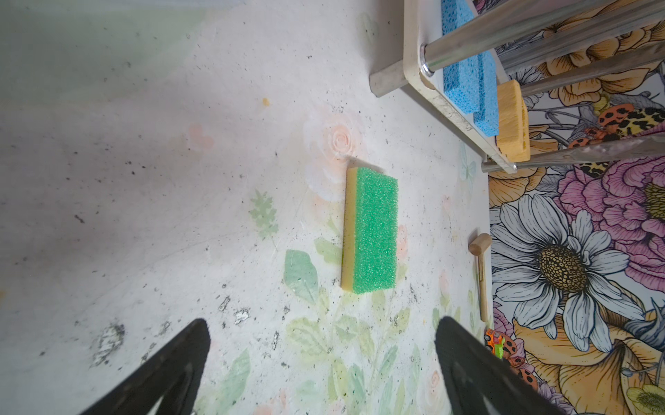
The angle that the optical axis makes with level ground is 46°.
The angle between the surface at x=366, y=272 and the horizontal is 2°.
